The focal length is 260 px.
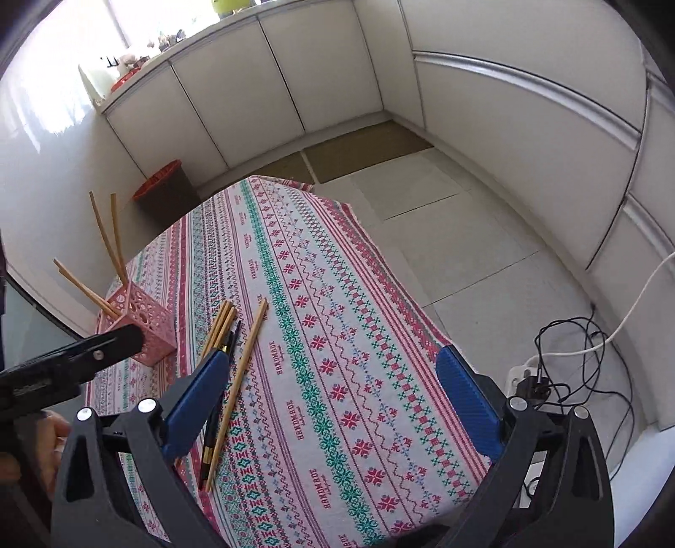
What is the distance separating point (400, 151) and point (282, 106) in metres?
0.560

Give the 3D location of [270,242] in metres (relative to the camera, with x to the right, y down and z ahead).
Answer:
(-0.094, -0.055, 0.382)

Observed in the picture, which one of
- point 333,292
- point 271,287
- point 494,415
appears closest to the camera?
point 494,415

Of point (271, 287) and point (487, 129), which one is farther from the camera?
point (487, 129)

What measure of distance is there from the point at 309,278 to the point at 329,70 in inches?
42.08

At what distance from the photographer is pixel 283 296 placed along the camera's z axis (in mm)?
312

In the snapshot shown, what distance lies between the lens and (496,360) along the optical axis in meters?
0.416

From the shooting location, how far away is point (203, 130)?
93.0 centimetres

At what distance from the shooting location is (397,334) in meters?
0.241

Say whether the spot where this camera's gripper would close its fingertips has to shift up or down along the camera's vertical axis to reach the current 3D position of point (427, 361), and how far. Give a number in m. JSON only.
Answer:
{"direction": "down", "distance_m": 0.039}

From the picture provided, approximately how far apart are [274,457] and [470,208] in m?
0.744

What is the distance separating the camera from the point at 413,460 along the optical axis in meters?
0.168

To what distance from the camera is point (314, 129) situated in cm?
109.2

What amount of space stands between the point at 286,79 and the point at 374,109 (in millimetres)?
454

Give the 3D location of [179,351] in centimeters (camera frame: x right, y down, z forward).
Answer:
(-21.6, 10.3, 31.1)

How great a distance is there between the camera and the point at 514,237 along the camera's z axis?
1.830 feet

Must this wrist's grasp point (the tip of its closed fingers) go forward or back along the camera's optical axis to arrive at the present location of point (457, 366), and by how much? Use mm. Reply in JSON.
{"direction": "back", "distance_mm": 43}

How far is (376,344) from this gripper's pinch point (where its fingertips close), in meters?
0.122

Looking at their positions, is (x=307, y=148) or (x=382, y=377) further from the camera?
(x=307, y=148)

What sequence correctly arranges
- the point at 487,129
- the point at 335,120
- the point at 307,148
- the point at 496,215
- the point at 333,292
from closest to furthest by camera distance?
the point at 333,292
the point at 487,129
the point at 496,215
the point at 335,120
the point at 307,148

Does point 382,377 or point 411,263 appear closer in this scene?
point 382,377

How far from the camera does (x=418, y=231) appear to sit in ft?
2.175

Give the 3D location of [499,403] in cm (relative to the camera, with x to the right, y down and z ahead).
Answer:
(5.4, 4.0, 6.4)

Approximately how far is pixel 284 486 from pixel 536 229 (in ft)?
2.460

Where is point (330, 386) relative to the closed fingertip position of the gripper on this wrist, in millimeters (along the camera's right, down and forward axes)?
(-4, 65, 101)

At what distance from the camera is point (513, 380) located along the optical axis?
357mm

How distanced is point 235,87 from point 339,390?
3.854 ft
